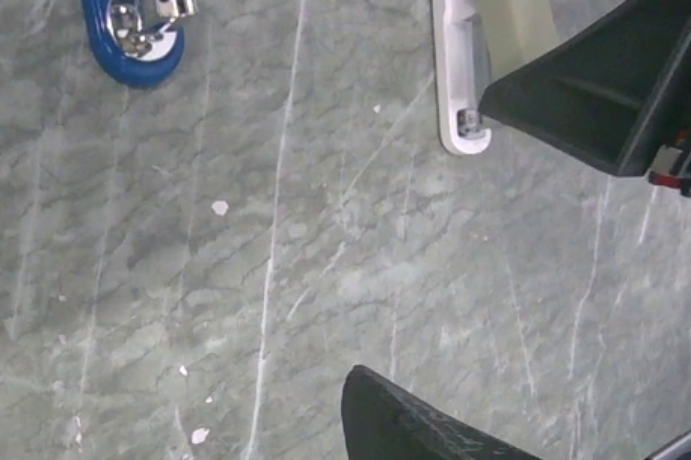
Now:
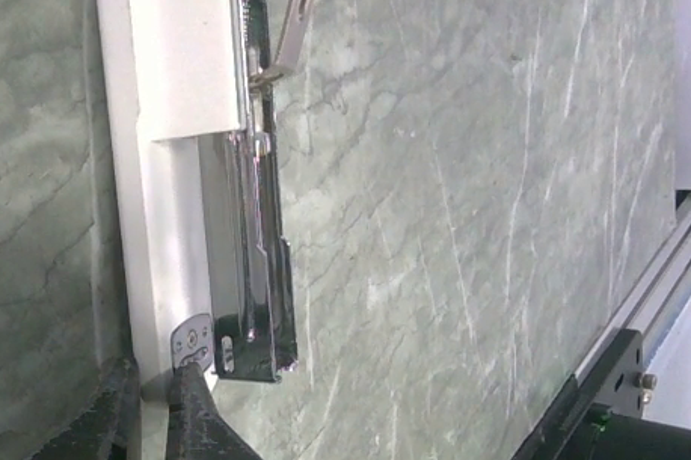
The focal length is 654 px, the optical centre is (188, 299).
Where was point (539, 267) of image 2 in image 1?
[607, 356]
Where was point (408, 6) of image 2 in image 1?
[486, 157]
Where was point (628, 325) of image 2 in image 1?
out of view
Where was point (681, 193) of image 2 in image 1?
out of view
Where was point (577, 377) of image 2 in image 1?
out of view
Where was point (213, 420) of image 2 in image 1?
on the gripper
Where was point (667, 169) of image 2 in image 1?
out of view
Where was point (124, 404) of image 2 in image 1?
on the gripper
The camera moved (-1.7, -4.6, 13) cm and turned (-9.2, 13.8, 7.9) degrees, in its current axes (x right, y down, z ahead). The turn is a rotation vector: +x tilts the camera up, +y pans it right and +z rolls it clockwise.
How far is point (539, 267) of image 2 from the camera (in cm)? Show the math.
Same point in image 1: (607, 356)
Lens distortion: small
With the camera's turn undone = (607, 356) rotated by (9.2, -13.8, -7.9) degrees = (409, 208)
Parallax in x = 409 − 539 = -130 px
Pixels from centre = 409 − 188 = 221 px
Depth = (focal length × move right − pixels from centre × move ahead) / parallax = (654 × (-1.7) − 221 × 13) / (-130) = (-1111.8 − 2873) / (-130) = -3984.8 / (-130) = 30.7 cm
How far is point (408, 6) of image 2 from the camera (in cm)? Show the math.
Same point in image 1: (486, 157)
Lens distortion: small
With the camera's turn undone = (486, 157) rotated by (9.2, -13.8, -7.9) degrees = (294, 28)
Parallax in x = 294 − 408 = -114 px
Pixels from centre = 294 − 188 = 106 px
Depth = (focal length × move right − pixels from centre × move ahead) / parallax = (654 × (-1.7) − 106 × 13) / (-114) = (-1111.8 − 1378) / (-114) = -2489.8 / (-114) = 21.8 cm
